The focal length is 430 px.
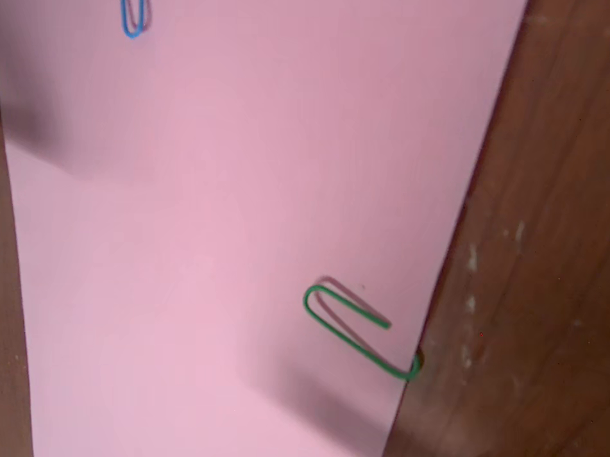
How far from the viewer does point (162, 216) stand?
12.1 centimetres

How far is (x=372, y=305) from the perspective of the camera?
9.2 centimetres

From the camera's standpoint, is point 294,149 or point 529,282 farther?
point 294,149

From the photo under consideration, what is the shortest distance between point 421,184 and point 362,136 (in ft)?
0.048

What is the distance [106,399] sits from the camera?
0.513ft

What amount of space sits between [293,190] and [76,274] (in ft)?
0.309

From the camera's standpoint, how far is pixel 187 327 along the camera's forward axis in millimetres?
125

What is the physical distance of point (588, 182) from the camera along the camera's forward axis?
0.222 feet

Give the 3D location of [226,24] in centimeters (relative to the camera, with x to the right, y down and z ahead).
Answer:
(-1.7, -4.1, 9.8)

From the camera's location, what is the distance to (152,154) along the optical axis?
118mm

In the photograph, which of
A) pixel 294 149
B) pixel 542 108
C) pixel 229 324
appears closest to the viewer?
pixel 542 108

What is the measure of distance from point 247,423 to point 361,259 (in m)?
0.061

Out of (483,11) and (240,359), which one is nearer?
(483,11)

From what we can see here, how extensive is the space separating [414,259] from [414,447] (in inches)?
1.61

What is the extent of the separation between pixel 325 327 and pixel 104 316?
0.086 metres

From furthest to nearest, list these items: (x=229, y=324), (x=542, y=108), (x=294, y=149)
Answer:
(x=229, y=324) > (x=294, y=149) > (x=542, y=108)

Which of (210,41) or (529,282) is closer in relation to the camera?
(529,282)

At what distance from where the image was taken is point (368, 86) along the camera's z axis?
0.275 feet

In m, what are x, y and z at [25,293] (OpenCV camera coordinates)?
(-0.109, 0.025, 0.172)

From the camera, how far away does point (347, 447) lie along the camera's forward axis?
10.3 centimetres

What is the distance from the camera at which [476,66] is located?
0.241 ft

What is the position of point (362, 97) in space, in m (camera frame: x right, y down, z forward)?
(0.011, -0.023, 0.085)

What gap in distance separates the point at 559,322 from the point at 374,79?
0.053 m
